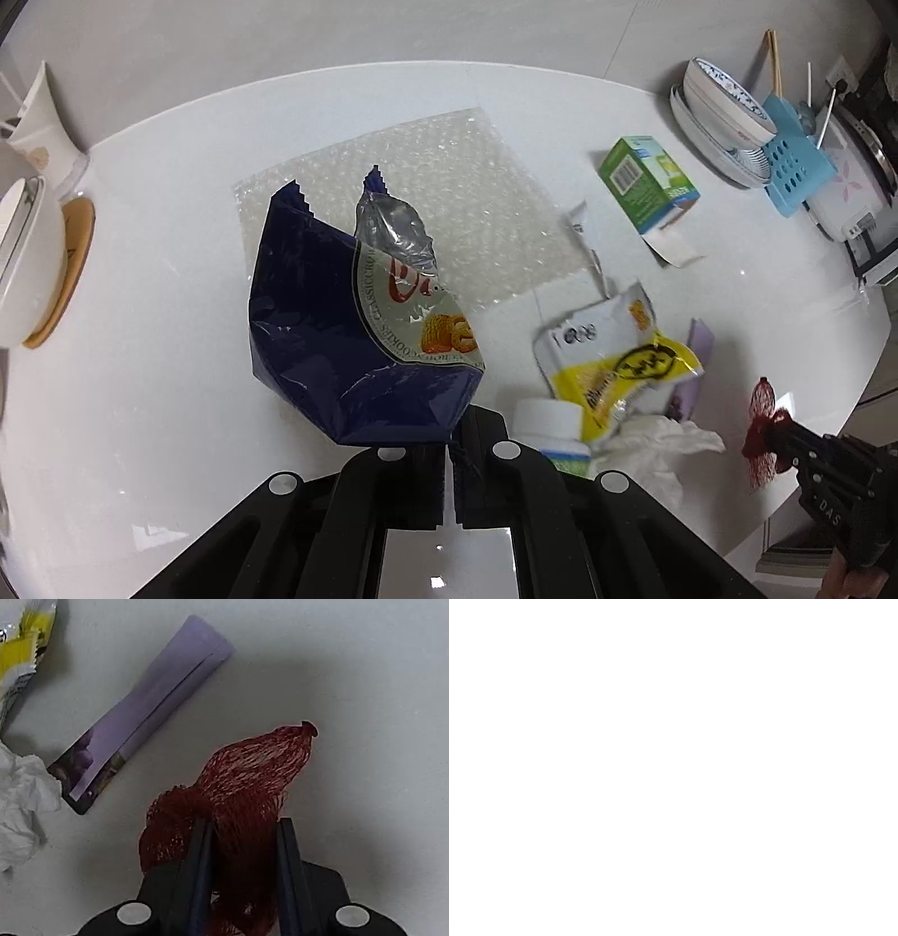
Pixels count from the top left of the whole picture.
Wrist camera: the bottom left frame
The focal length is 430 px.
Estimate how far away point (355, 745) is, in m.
0.179
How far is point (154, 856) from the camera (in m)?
0.128
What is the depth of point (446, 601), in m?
0.201
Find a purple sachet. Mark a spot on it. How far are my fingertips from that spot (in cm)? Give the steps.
Where the fingertips would meet: pixel (250, 847), depth ≈ 12.9 cm
Purple sachet: pixel (146, 713), depth ≈ 18.4 cm
Forward = object depth − fingertip depth = 18.4 − 12.9 = 5.5 cm
Right of the fingertips ≈ -4.5 cm
Down from the fingertips ≈ -4.3 cm
Straight-line distance = √(forward² + right² + down²) = √(5.5² + (-4.5)² + (-4.3)²) = 8.3 cm
